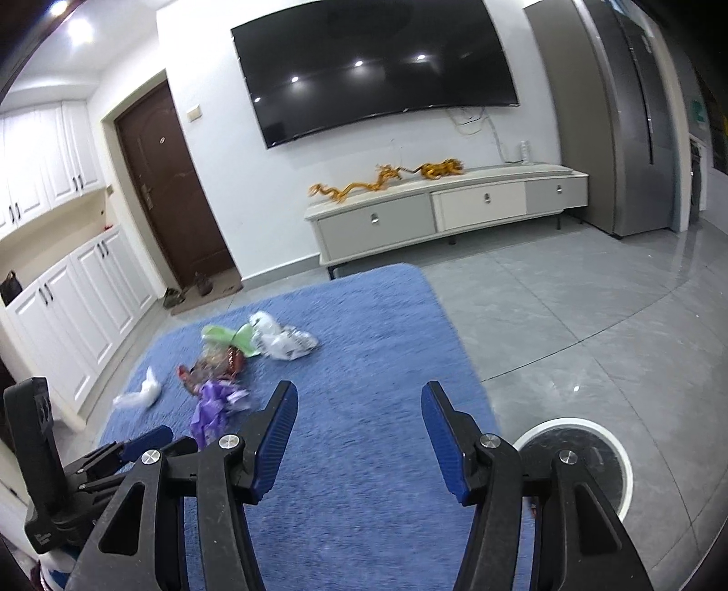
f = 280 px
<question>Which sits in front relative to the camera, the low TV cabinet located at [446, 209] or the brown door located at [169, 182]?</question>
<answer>The low TV cabinet</answer>
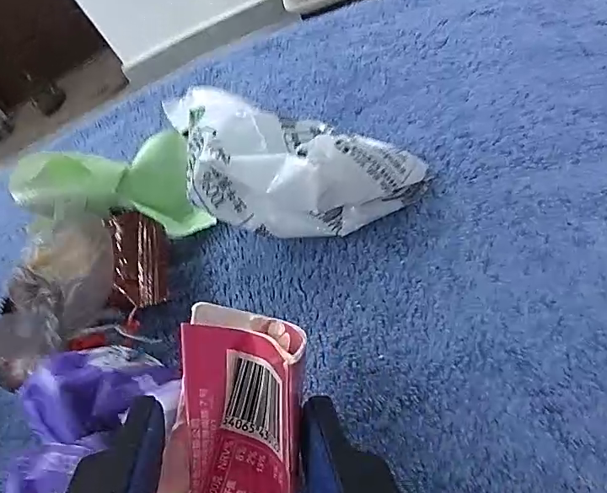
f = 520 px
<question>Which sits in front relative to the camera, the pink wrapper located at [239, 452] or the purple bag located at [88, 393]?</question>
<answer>The pink wrapper</answer>
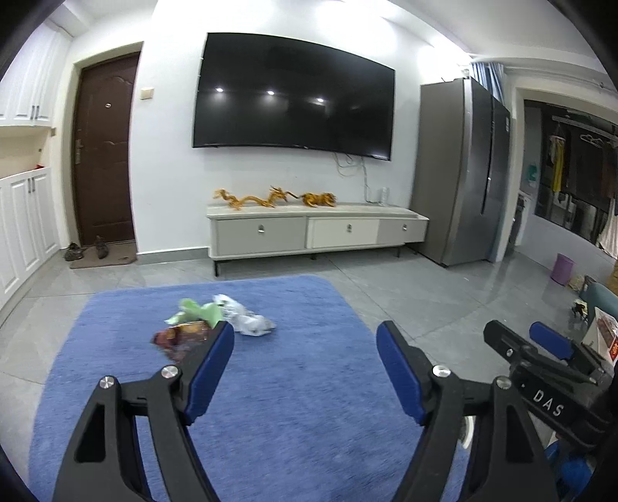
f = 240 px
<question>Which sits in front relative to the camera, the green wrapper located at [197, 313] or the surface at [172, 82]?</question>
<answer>The green wrapper located at [197, 313]</answer>
